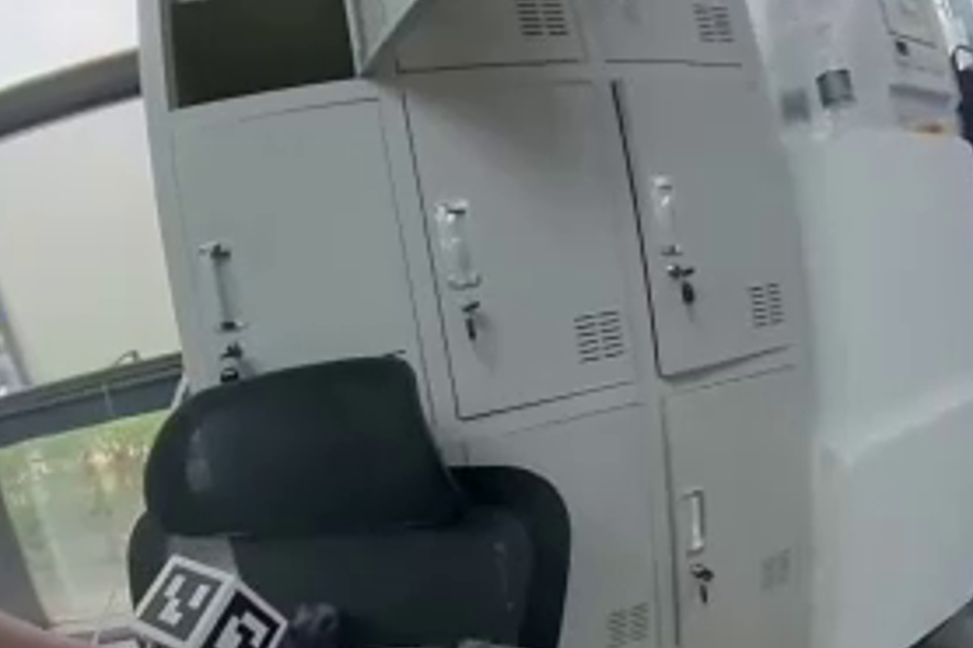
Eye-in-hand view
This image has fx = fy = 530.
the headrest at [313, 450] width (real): 17 centimeters
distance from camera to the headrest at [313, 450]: 52 centimeters
